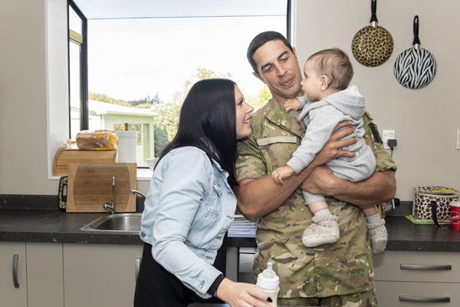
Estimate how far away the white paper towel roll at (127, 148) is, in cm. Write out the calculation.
Opposite edges: (127, 130), (126, 162)
True size ≈ 23.4 cm
Size in the image = sqrt((127 - 126)^2 + (162 - 130)^2) = 32 px
Focal length ≈ 330 px
Distance from the camera = focal length * true size / size in the image = 330 * 23.4 / 32 = 241.3 cm
